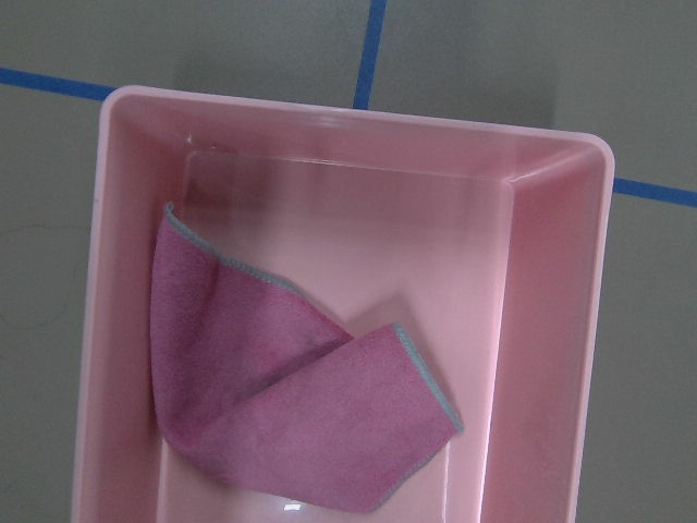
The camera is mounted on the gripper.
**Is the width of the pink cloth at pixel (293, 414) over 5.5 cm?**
yes

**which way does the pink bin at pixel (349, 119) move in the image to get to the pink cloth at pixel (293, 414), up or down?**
down

